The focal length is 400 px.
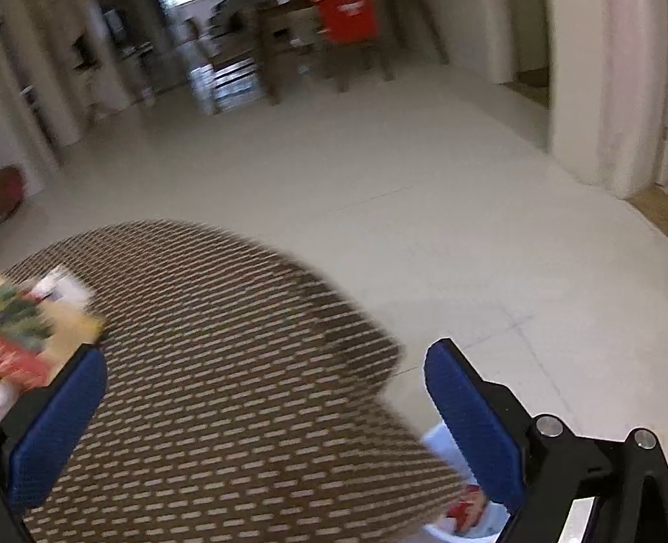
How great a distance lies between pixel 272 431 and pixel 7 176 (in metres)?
3.540

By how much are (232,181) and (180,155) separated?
0.749 meters

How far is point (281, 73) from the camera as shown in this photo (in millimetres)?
3593

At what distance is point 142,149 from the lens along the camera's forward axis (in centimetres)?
284.0

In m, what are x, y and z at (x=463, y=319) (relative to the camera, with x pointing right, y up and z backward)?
(0.405, -0.150, -1.193)

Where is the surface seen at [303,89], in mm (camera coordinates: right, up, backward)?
(-219, 1488, -3045)

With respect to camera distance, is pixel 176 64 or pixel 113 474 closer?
pixel 113 474

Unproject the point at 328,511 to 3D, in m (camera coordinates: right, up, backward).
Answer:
(0.002, -0.137, -0.199)

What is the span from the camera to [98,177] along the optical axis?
259.7cm

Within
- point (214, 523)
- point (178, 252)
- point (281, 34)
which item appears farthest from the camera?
point (281, 34)

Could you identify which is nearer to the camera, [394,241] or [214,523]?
[214,523]

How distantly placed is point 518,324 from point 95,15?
197.24 inches

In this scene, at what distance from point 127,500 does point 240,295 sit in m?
0.194

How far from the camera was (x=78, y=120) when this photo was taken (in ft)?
11.862

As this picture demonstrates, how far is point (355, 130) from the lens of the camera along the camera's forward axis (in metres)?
2.295

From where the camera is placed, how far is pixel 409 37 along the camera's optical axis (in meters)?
3.405

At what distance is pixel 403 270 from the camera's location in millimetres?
1390

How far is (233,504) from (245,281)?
19.6 cm

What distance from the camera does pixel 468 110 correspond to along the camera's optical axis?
2.268 meters

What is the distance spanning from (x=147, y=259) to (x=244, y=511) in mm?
289

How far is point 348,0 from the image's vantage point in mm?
2353

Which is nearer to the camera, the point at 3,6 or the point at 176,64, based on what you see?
the point at 3,6

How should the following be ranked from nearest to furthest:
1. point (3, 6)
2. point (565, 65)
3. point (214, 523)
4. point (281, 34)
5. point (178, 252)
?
point (214, 523) < point (178, 252) < point (565, 65) < point (3, 6) < point (281, 34)
